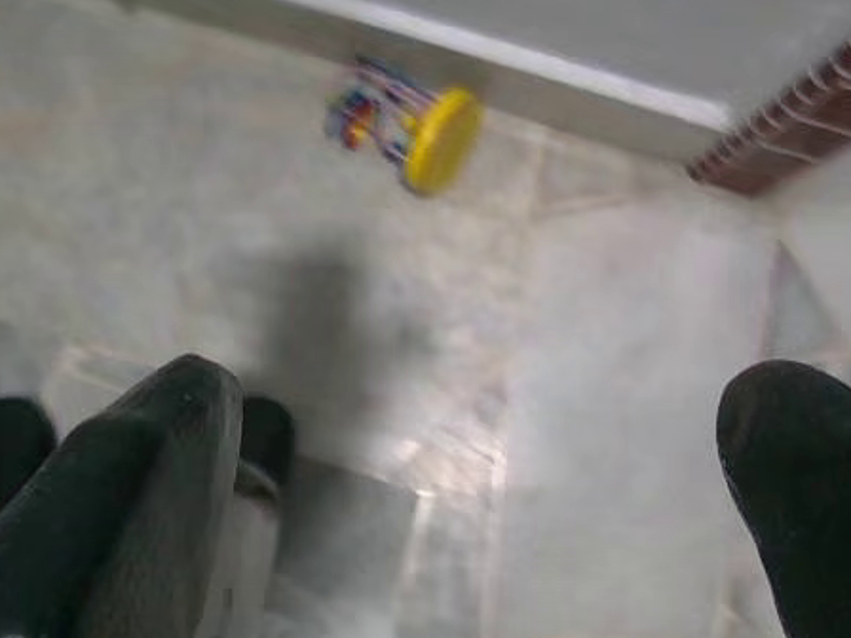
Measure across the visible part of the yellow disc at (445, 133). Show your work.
True span: about 8.5 cm
Opposite edges: (420, 193), (464, 90)
Span in pixels = sqrt((464 - 420)^2 + (193 - 90)^2) = 112 px
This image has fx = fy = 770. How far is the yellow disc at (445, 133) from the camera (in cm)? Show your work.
Distance from the camera = focal length * true span / span in pixels = 770 * 8.5 / 112 = 58.4 cm
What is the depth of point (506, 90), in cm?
60.6
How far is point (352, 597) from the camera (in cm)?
62.4
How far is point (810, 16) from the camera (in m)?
0.430
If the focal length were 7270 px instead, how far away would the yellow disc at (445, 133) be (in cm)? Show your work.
Distance from the camera = focal length * true span / span in pixels = 7270 * 8.5 / 112 = 551.7 cm
